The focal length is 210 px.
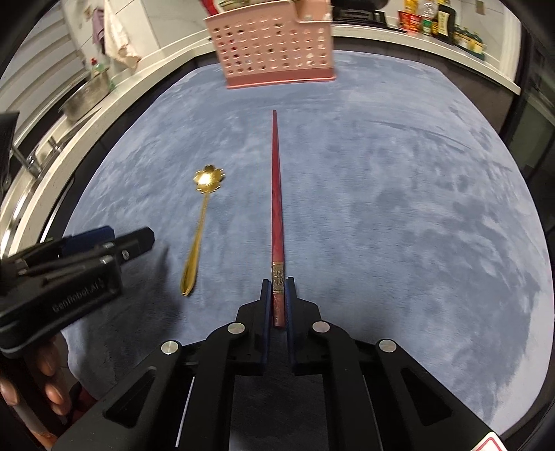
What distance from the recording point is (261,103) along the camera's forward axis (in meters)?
0.256

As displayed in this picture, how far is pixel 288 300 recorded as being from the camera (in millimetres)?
102

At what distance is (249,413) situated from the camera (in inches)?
3.84

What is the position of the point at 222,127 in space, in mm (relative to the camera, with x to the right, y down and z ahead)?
(-70, -133, 240)

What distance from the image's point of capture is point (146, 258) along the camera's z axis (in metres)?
0.167

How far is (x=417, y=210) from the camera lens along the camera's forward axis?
145mm

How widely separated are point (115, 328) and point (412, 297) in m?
0.240

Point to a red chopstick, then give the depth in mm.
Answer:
(276,194), 169 mm

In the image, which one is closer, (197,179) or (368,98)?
(197,179)

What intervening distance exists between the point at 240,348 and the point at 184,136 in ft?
0.898

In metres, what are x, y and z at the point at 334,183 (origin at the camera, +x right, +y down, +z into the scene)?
(0.046, -0.041, 0.170)

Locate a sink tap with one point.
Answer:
(31, 162)

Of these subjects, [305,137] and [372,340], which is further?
[305,137]

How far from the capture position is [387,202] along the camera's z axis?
0.152 m

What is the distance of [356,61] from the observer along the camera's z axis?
315mm

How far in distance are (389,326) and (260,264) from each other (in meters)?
0.096

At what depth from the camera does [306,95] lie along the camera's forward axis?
0.826 feet

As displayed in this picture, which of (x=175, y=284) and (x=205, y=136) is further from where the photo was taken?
(x=205, y=136)

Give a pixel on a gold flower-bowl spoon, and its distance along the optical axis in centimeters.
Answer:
(203, 222), 17.3 centimeters

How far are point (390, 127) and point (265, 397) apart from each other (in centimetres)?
27.3

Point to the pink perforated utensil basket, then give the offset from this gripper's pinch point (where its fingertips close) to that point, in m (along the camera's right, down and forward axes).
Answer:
[273, 52], offset (-0.009, -0.307, 0.108)
